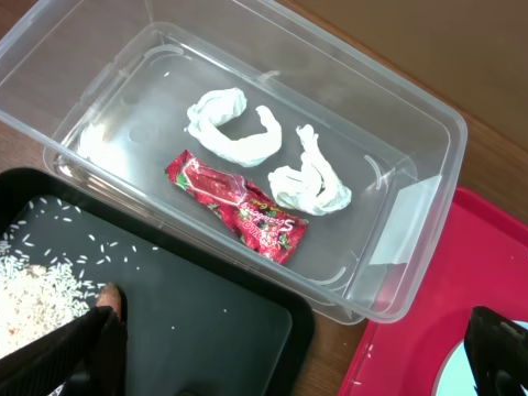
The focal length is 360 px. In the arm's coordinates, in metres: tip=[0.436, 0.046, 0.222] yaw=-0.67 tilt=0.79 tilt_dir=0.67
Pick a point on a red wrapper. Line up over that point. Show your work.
Red wrapper: at (268, 230)
Where the gripper would land: (233, 316)
Offset right in the picture ≈ 0.026 m
Offset up in the picture ≈ 0.074 m
Picture right, in the arm's axes = (cos(yaw), sin(yaw)) = (cos(-0.67), sin(-0.67)) = (0.784, -0.621)
Picture up, in the arm's axes = (-sin(yaw), cos(yaw)) = (0.621, 0.784)
Move = offset right * picture right + offset up * picture up = 0.026 * (0.784, -0.621) + 0.074 * (0.621, 0.784) = (0.066, 0.042) m
Goal = tip + move = (0.436, 0.046) + (0.066, 0.042) = (0.502, 0.088) m
Length of the move = sqrt(0.066^2 + 0.042^2) = 0.078 m
Lined up already (within 0.02 m)? 0.078 >= 0.02, so no
